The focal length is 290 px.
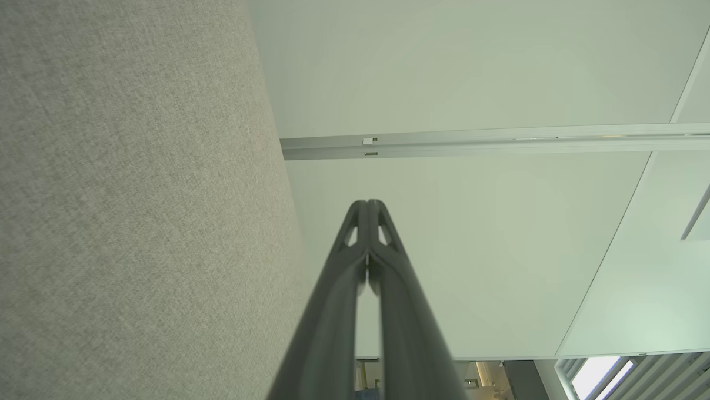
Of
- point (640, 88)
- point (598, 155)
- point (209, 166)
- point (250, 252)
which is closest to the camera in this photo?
point (209, 166)

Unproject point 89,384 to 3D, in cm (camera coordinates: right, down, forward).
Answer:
(-13.4, 9.3, 13.9)

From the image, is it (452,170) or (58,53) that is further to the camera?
(452,170)

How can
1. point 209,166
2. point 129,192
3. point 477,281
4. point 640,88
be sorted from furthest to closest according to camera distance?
point 477,281
point 640,88
point 209,166
point 129,192

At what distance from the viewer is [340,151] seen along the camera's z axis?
750mm

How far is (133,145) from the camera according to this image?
0.538ft

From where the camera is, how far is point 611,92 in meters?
0.58

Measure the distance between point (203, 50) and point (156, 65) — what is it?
0.06 metres

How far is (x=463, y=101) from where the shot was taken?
24.95 inches

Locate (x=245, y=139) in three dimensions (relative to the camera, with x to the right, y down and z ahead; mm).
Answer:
(-113, -64, 296)

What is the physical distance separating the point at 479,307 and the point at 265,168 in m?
0.95

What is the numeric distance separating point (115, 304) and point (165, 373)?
2.64 inches

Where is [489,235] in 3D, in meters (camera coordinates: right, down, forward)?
(0.397, 0.102, 0.832)

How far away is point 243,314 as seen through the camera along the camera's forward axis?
0.28m

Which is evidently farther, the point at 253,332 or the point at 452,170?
the point at 452,170

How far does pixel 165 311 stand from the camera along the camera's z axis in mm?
188

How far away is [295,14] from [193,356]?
0.63m

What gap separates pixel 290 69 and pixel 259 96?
360 mm

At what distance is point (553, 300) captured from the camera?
933 mm

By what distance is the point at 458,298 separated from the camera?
3.240 ft

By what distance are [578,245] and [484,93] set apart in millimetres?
554

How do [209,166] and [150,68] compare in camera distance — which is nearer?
[150,68]

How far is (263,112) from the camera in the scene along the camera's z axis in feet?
1.15
